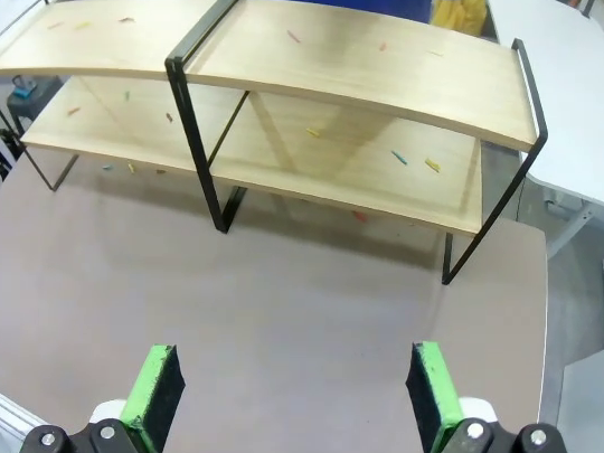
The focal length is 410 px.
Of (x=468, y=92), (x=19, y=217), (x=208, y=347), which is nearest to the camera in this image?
(x=468, y=92)

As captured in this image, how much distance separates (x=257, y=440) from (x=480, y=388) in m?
0.354

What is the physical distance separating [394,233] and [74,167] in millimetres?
693

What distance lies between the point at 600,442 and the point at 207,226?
4.404ft

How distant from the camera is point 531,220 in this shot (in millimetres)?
1647

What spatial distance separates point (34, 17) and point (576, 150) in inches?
48.55

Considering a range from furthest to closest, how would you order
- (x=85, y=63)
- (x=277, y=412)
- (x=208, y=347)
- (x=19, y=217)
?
(x=19, y=217), (x=208, y=347), (x=277, y=412), (x=85, y=63)

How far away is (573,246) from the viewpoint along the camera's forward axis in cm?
160.1

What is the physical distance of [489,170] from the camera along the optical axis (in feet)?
6.029

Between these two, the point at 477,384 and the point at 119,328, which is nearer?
the point at 477,384

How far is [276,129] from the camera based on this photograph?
620mm

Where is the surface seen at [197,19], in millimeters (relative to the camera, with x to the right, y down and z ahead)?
(-139, -282, 485)

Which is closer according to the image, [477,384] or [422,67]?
[422,67]

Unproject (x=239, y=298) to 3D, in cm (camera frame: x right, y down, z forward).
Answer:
(-10.1, 11.6, 64.4)

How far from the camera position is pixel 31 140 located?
62.7 centimetres

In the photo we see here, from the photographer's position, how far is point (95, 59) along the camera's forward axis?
17.75 inches

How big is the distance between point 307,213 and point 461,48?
1.286ft

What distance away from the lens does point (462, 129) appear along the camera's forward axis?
0.388m

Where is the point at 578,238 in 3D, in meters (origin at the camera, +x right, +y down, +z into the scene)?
(1.331, 0.045, 1.623)

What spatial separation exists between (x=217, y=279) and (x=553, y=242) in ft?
3.304

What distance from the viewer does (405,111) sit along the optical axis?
0.392m

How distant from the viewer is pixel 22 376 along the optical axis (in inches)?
21.95

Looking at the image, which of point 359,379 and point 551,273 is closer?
point 359,379
